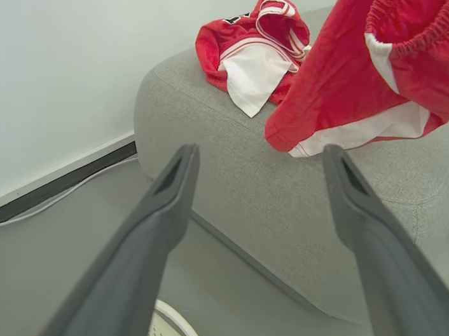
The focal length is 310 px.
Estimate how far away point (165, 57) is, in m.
0.741
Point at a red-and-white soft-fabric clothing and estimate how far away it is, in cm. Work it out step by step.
Position in the image: (251, 44)
Endpoints: (208, 82), (307, 28)
Size in pixels = √((307 - 208)² + (82 - 28)²) = 113 px
Actual size ≈ 16.5 cm
Distance = focal length × actual size / size in pixels = 310 × 16.5 / 113 = 45.3 cm
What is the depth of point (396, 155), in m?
0.377
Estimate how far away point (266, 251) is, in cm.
45.4
